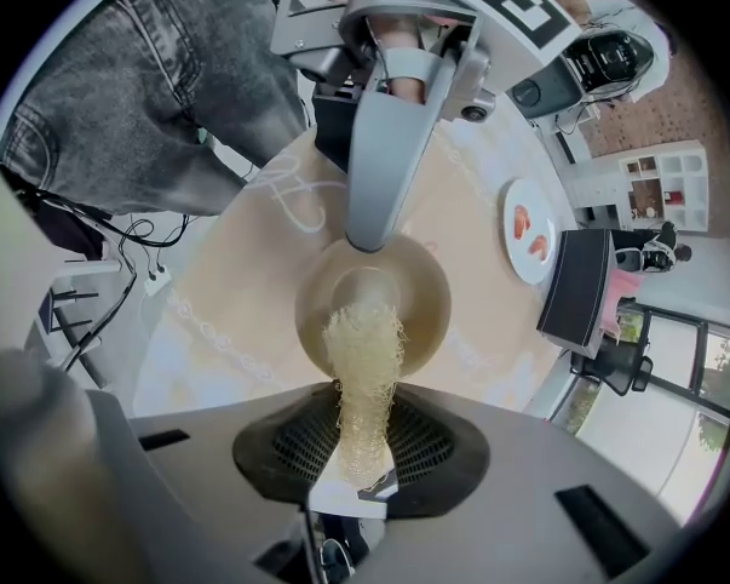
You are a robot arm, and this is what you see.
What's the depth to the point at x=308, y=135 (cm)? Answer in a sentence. In this image, the depth of the point at x=308, y=135 is roughly 14.0 cm.
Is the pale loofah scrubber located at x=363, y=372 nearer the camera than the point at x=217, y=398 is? yep
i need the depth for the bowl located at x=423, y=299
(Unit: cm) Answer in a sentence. The range from the camera to the bowl located at x=423, y=299 is 16.0 cm.
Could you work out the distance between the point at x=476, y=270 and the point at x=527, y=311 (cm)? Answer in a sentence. As the crow flies, the point at x=476, y=270 to the point at x=527, y=311 is 14.5 cm.
